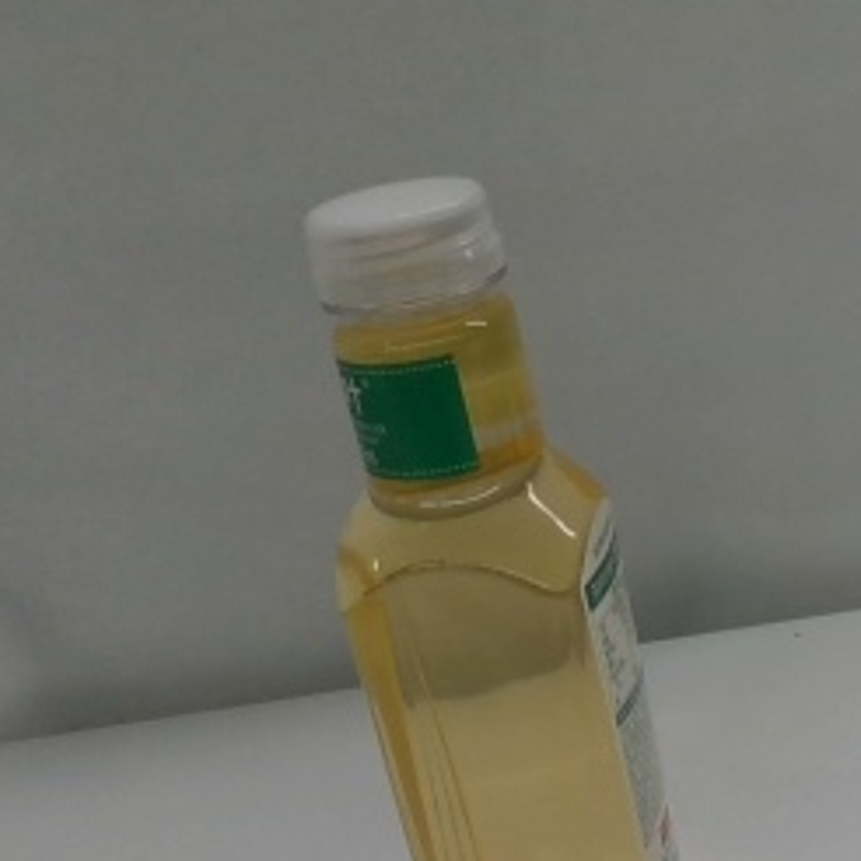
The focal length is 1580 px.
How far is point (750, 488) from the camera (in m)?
0.58
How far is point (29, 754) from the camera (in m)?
0.58
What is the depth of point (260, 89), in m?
0.51
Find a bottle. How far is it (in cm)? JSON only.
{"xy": [484, 593], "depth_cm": 33.3}
